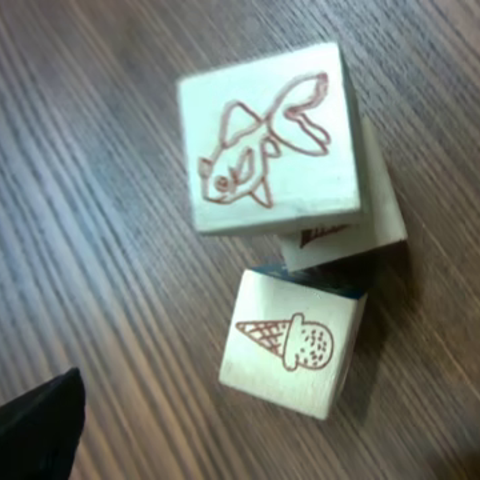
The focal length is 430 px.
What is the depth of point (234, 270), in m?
0.14
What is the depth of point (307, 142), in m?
0.07
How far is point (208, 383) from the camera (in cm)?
14.3
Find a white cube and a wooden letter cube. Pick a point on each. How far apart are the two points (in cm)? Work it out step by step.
White cube: at (296, 320), depth ≈ 10.5 cm
Wooden letter cube: at (319, 246), depth ≈ 10.2 cm
Difference across the image ≈ 1.9 cm
Depth difference = 10.5 - 10.2 = 0.3 cm
Distance = √(difference across the image² + depth difference²) = √(1.9² + 0.3²) = 1.9 cm
